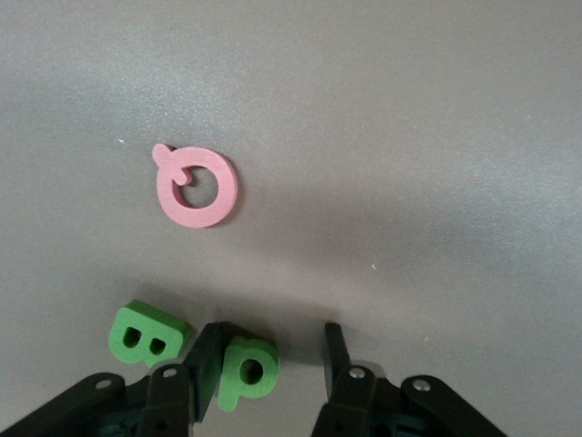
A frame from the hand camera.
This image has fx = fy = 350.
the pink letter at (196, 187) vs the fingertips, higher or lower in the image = higher
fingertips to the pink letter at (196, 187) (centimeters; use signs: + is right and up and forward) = -3.1, 7.8, -0.8
